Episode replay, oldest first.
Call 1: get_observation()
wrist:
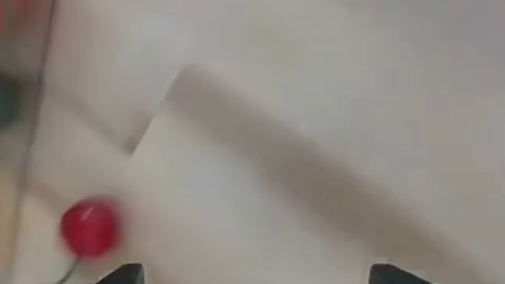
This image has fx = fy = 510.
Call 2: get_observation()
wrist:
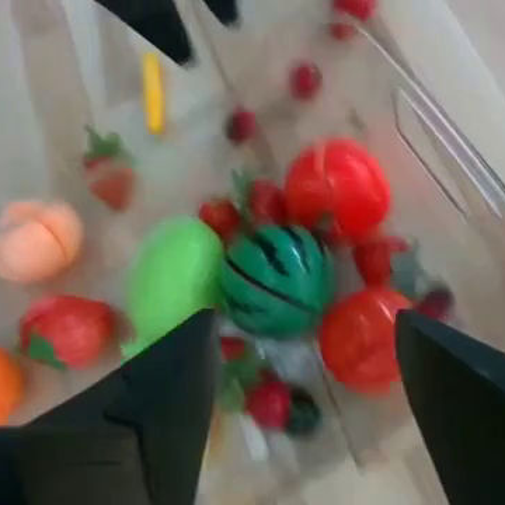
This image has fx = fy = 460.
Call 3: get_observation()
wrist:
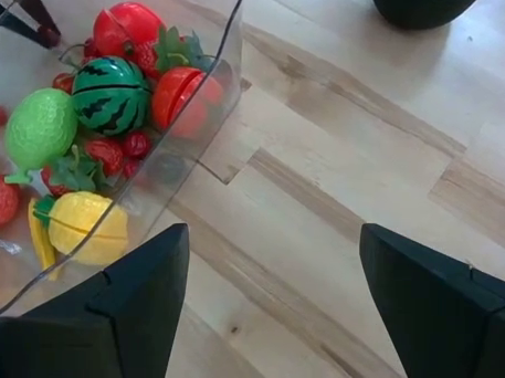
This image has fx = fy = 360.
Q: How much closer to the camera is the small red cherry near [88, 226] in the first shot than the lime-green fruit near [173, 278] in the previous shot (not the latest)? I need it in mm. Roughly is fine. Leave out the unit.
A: 52
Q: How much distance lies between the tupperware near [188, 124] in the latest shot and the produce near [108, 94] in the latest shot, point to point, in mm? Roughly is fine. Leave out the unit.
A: 69
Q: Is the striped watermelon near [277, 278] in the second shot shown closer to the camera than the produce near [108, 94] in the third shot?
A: yep
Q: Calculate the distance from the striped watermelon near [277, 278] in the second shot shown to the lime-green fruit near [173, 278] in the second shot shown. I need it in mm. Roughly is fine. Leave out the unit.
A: 62
